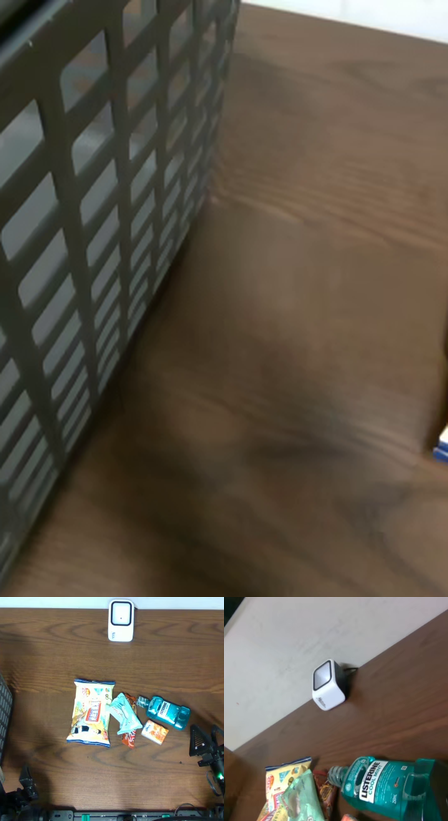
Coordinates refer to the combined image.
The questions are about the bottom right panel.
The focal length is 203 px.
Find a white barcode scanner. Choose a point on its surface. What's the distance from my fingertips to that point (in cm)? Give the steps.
Where the fingertips would meet: pixel (323, 782), depth ≈ 9.5 cm
White barcode scanner: pixel (328, 686), depth ≈ 52.2 cm
Ahead = object depth - fingertip depth = 52.2 - 9.5 = 42.7 cm
Right of the fingertips ≈ 1.4 cm
Down from the fingertips ≈ -9.1 cm
Distance = √(ahead² + right² + down²) = √(42.7² + 1.4² + (-9.1)²) = 43.7 cm
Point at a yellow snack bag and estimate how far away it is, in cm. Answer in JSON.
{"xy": [284, 776], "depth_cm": 41.3}
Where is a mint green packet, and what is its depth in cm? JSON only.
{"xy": [304, 802], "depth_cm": 30.0}
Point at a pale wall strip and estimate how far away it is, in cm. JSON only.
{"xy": [282, 653], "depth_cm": 64.4}
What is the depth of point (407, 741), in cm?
29.7
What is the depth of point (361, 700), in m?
0.477
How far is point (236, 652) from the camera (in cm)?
67.6
